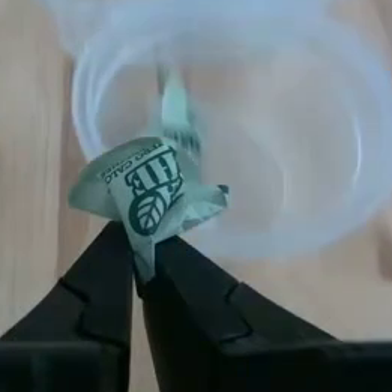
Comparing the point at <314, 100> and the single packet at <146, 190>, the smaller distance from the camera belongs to the single packet at <146, 190>.
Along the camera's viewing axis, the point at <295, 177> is 217 millimetres out.
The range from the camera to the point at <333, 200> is 215 millimetres.
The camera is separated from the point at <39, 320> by 62 millimetres.
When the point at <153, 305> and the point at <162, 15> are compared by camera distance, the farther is the point at <162, 15>.
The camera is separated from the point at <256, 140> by 223 millimetres.
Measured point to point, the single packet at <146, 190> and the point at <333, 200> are 133 millimetres apart.
